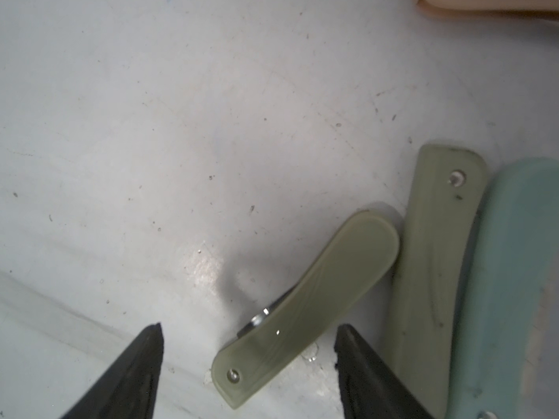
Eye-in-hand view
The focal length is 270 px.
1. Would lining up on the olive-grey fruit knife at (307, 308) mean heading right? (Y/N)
Y.
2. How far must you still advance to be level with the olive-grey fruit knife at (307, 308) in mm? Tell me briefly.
Around 14mm to go.
